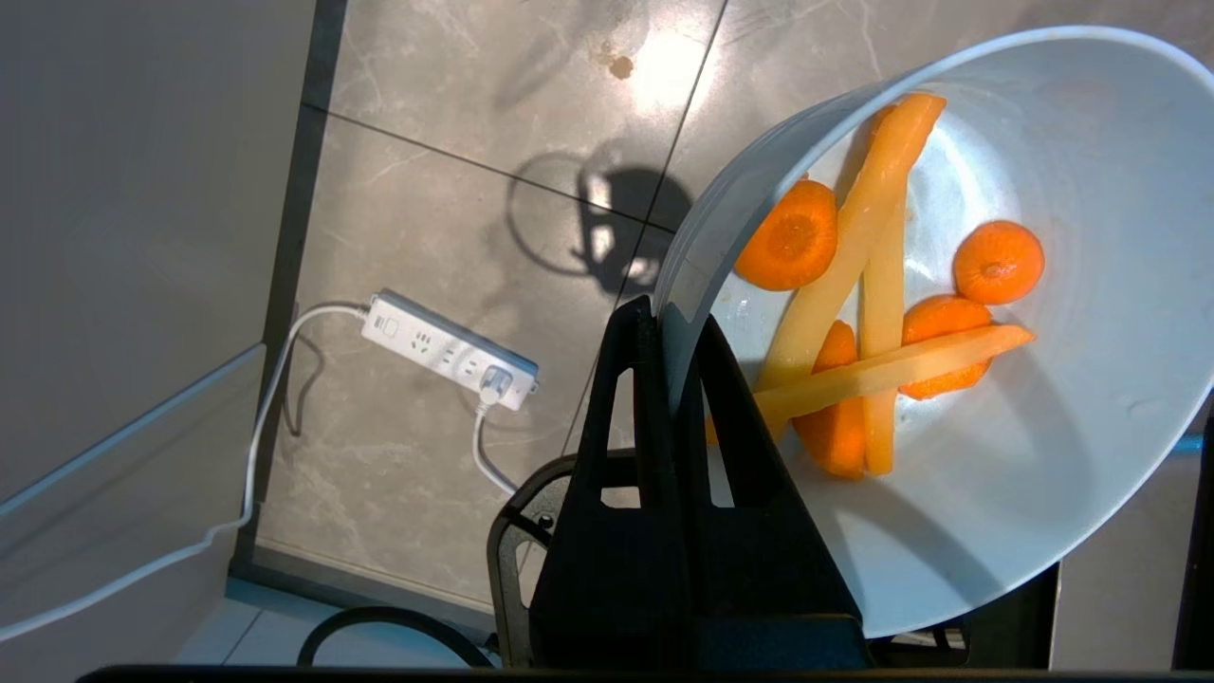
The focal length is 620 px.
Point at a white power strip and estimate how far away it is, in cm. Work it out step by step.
Position in the image: (450, 352)
Edge pixels: (365, 311), (527, 392)
Apparent size = sqrt((527 - 365)**2 + (392 - 311)**2) = 181 px
Real size ~ 21.4 cm
Distance = focal length * real size / apparent size = 620 * 21.4 / 181 = 73.3 cm
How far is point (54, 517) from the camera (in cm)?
43.2
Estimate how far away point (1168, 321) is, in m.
0.12
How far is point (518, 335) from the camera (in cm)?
76.2
